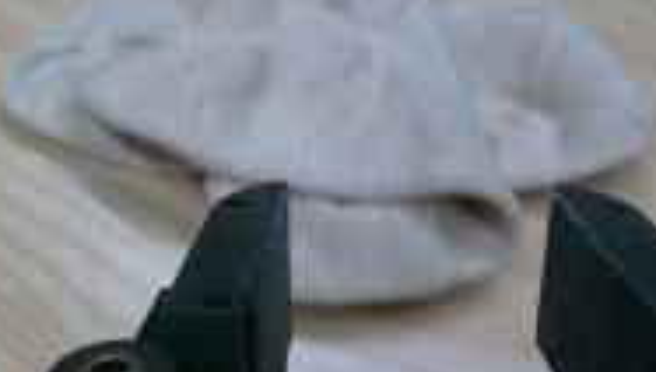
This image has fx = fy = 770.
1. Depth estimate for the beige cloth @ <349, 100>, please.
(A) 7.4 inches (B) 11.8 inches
A
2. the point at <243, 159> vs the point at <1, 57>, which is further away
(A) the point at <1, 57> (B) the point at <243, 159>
A
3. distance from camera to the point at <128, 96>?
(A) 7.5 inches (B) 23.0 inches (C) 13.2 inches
A
